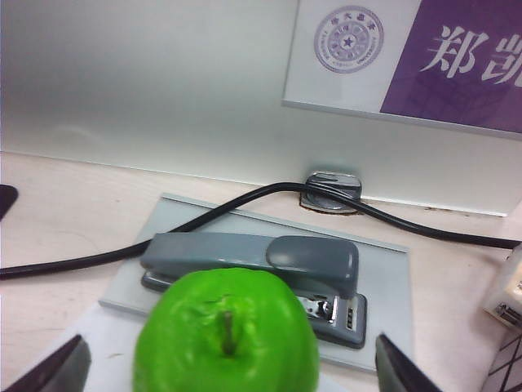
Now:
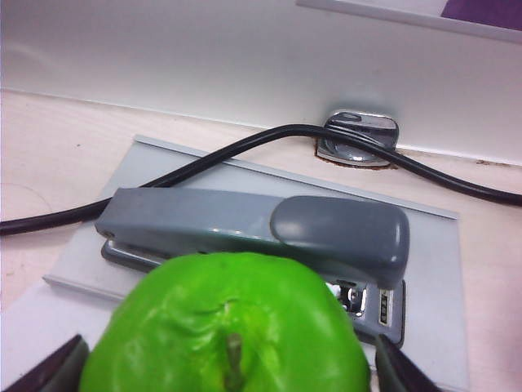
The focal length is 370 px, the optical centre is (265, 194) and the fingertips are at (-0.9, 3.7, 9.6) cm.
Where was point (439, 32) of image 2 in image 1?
[383, 122]
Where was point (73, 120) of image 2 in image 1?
[112, 182]
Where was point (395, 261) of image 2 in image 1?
[348, 278]
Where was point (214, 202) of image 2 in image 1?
[227, 241]
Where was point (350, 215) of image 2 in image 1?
[320, 248]
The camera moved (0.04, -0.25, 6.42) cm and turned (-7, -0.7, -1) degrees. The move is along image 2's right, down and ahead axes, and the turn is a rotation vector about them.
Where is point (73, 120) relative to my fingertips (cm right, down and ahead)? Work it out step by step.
Match in image 1: (112, 182)
Lens distortion: small
Corrected for the turn = (112, 182) rotated by (7, 0.7, 1) degrees = (116, 134)
Parallax in x = 116 - 73 = 43 px
Pixels from centre = 116 - 265 = -149 px
Depth = (focal length × move right - pixels from centre × move ahead) / parallax = (370 × 0.04 - (-149) × 6.42) / 43 = (14.8 - (-956.58)) / 43 = 971.38 / 43 = 22.6 cm
Right of the camera = (x - centre x) × depth / focal length = (73 - 265) × 22.6 / 370 = -11.7 cm
Down from the camera = (y - centre y) × depth / focal length = (120 - 194) × 22.6 / 370 = -4.5 cm
Offset = (right, down, depth) - fingertips = (-11.7, -4.5, 22.6) - (-0.9, 3.7, 9.6) = (-10.8, -8.2, 13.0) cm
Between the fingers? no
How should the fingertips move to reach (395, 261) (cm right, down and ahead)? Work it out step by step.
Match in image 1: (348, 278)
Lens distortion: small
Corrected for the turn = (348, 278) rotated by (7, 0.7, 1) degrees = (350, 233)
Parallax in x = 350 - 395 = -45 px
Pixels from centre = 350 - 265 = 85 px
Depth = (focal length × move right - pixels from centre × move ahead) / parallax = (370 × 0.04 - 85 × 6.42) / (-45) = (14.8 - 545.7) / (-45) = -530.9 / (-45) = 11.8 cm
Right of the camera = (x - centre x) × depth / focal length = (395 - 265) × 11.8 / 370 = 4.1 cm
Down from the camera = (y - centre y) × depth / focal length = (261 - 194) × 11.8 / 370 = 2.1 cm
Offset = (right, down, depth) - fingertips = (4.1, 2.1, 11.8) - (-0.9, 3.7, 9.6) = (5.0, -1.6, 2.2) cm
Between the fingers? no
